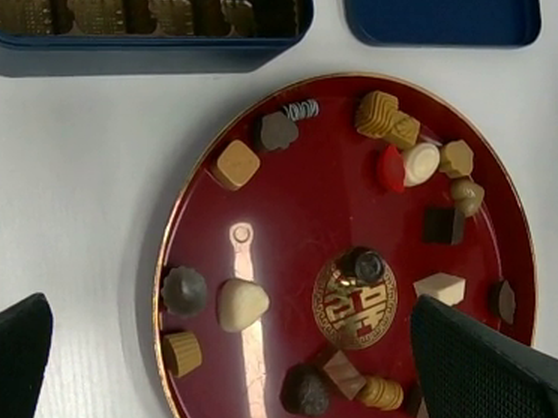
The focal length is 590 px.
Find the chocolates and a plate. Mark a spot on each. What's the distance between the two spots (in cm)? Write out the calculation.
Chocolates: pixel (417, 162), depth ≈ 41.7 cm
Plate: pixel (317, 197), depth ≈ 39.7 cm
Offset in the image plane ≈ 7.8 cm
Depth offset = 41.7 − 39.7 = 2.0 cm
Straight-line distance = √(offset in the image plane² + depth offset²) = √(7.8² + 2.0²) = 8.1 cm
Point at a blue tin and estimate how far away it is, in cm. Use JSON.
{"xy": [129, 51], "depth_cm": 30.1}
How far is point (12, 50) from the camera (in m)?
0.276
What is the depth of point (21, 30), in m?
0.320
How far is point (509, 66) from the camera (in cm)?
47.7
